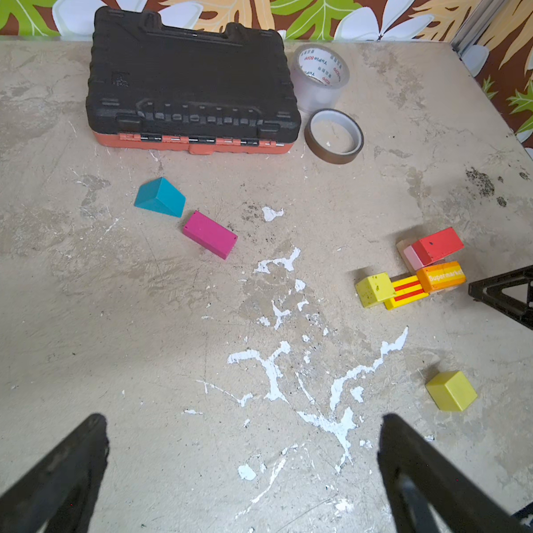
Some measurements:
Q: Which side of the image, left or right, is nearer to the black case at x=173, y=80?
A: left
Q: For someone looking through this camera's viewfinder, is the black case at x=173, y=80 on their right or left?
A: left
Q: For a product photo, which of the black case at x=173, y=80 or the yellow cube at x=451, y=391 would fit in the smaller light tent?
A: the yellow cube
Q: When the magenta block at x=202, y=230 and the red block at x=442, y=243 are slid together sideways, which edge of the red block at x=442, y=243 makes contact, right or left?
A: left
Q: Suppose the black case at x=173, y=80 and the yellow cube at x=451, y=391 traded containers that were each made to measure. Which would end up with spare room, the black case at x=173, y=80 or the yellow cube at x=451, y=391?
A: the yellow cube
